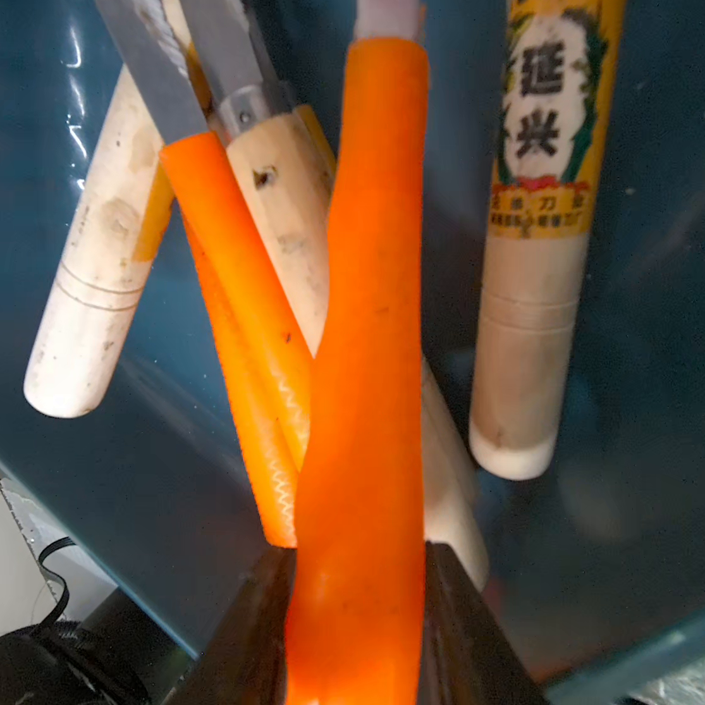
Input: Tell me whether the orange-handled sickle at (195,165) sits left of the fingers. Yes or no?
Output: Yes
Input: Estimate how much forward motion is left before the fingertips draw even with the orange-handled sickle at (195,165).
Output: Roughly 0.047 m
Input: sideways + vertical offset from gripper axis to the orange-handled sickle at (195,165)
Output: 0.041 m to the left, then 0.074 m up
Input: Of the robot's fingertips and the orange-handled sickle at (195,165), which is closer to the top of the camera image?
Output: The orange-handled sickle at (195,165)
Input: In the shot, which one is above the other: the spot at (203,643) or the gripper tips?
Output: The gripper tips
